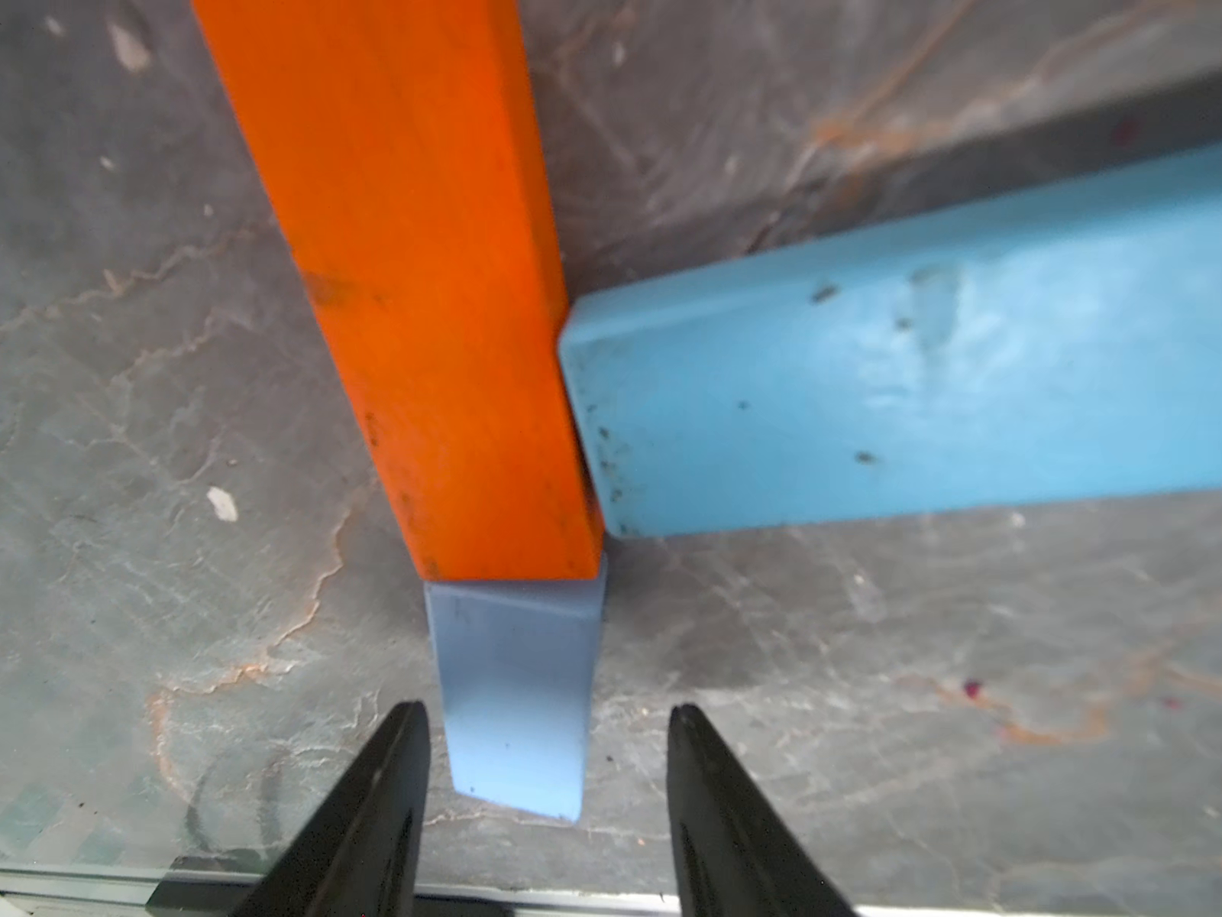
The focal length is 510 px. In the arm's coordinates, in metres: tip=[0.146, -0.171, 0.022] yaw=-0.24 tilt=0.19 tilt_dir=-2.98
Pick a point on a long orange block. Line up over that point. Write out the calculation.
Long orange block: pixel (422, 277)
Going straight down, the gripper lands at: (543, 734)
Error right in the picture ≈ -0.013 m
Error up in the picture ≈ 0.079 m
Picture right, in the arm's axes = (cos(yaw), sin(yaw)) = (cos(-0.24), sin(-0.24)) = (0.971, -0.238)
Picture up, in the arm's axes = (-sin(yaw), cos(yaw)) = (0.238, 0.971)
Move = error right * picture right + error up * picture up = -0.013 * (0.971, -0.238) + 0.079 * (0.238, 0.971) = (0.006, 0.080) m
Goal = tip + move = (0.146, -0.171) + (0.006, 0.080) = (0.152, -0.091) m
Distance to move = sqrt(0.006^2 + 0.080^2) = 0.080 m
Lined up before the move (within 0.02 m)? 0.080 >= 0.02, so no
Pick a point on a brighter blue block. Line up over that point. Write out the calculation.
Brighter blue block: pixel (914, 389)
Going straight down, the gripper lands at: (543, 734)
Error right in the picture ≈ 0.037 m
Error up in the picture ≈ 0.071 m
Picture right, in the arm's axes = (cos(yaw), sin(yaw)) = (cos(-0.24), sin(-0.24)) = (0.971, -0.238)
Picture up, in the arm's axes = (-sin(yaw), cos(yaw)) = (0.238, 0.971)
Move = error right * picture right + error up * picture up = 0.037 * (0.971, -0.238) + 0.071 * (0.238, 0.971) = (0.053, 0.060) m
Goal = tip + move = (0.146, -0.171) + (0.053, 0.060) = (0.199, -0.111) m
Distance to move = sqrt(0.053^2 + 0.060^2) = 0.080 m
Lined up before the move (within 0.02 m)? 0.080 >= 0.02, so no
